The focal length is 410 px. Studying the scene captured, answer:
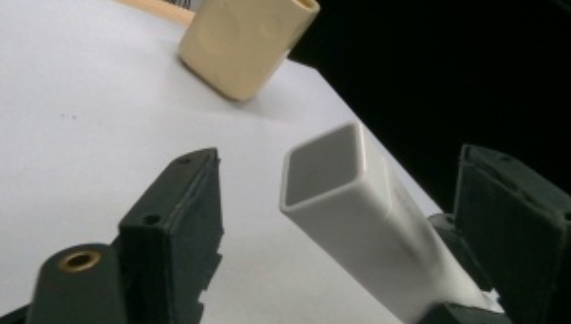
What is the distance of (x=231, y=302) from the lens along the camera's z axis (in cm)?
21.8

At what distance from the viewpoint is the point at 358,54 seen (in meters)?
1.356

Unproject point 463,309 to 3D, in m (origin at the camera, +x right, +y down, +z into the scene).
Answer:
(0.045, 0.037, 0.103)

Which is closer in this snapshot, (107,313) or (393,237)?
(107,313)

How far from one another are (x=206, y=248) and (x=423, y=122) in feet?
3.924

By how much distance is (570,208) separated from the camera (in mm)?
69

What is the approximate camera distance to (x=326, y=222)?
0.088 metres

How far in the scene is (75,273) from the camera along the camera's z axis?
6.4 centimetres

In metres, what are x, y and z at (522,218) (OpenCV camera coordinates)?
(0.044, 0.010, 0.075)

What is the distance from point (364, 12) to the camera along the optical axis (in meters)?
1.351

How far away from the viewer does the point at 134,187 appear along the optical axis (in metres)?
0.234

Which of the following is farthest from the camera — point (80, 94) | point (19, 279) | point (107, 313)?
point (80, 94)

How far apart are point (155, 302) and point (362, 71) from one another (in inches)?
52.83

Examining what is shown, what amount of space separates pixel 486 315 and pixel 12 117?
233 mm

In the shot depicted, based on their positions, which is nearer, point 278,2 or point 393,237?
point 393,237

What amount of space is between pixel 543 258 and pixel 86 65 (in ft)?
0.981

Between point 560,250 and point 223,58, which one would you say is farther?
point 223,58

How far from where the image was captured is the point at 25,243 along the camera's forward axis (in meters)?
0.175

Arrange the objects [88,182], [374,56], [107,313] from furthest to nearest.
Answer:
[374,56] → [88,182] → [107,313]

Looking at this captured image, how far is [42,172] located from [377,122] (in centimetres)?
117.7

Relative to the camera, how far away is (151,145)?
270 millimetres

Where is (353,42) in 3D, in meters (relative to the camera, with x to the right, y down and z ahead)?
(0.228, -0.400, 1.373)

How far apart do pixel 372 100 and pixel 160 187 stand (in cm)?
128.7
